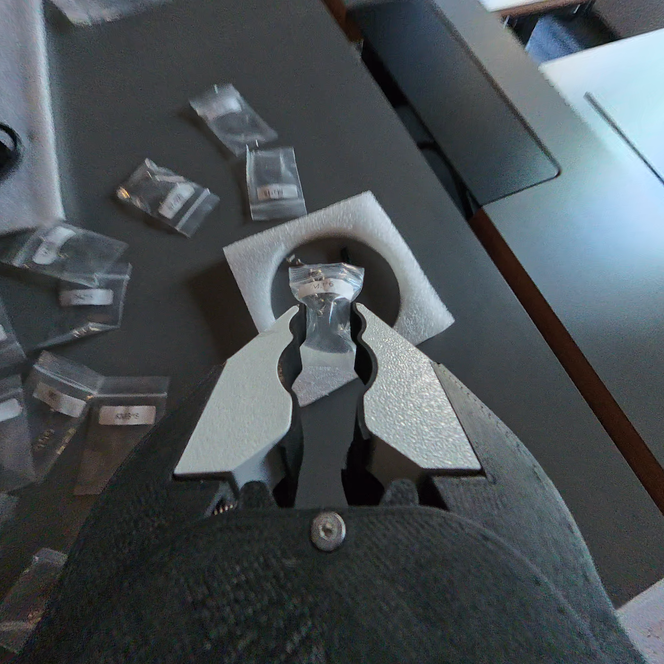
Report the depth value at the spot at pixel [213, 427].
0.074 m
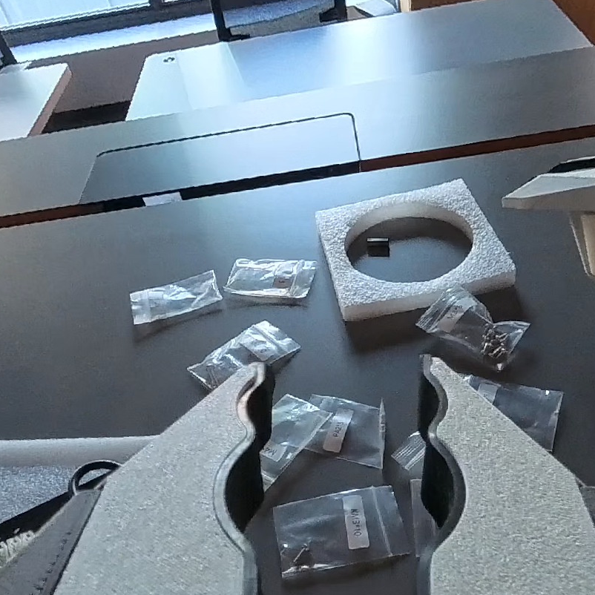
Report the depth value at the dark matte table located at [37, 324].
0.457 m
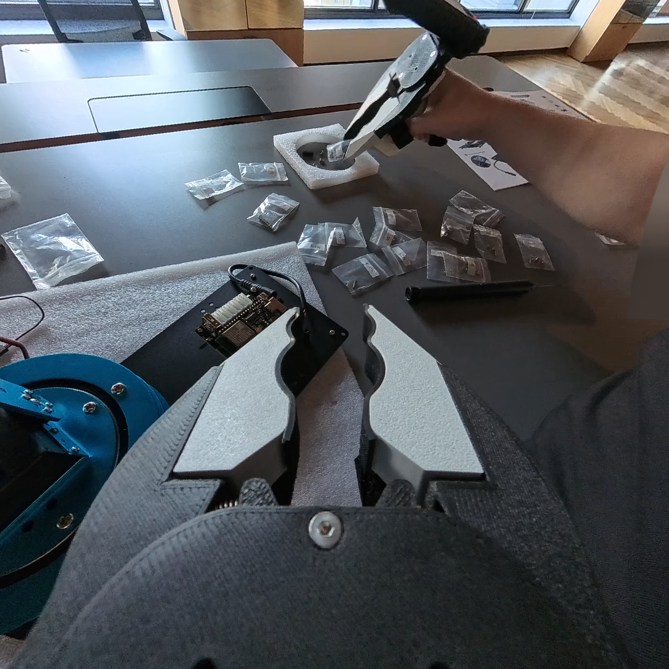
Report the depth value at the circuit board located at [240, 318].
0.229 m
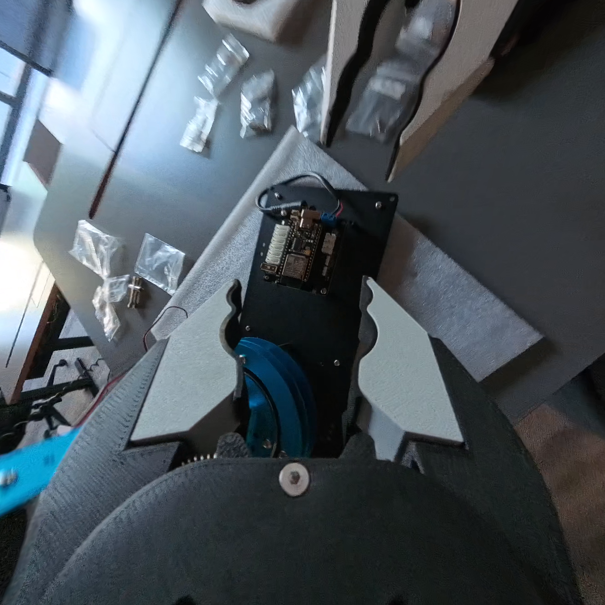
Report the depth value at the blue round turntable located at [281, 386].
0.174 m
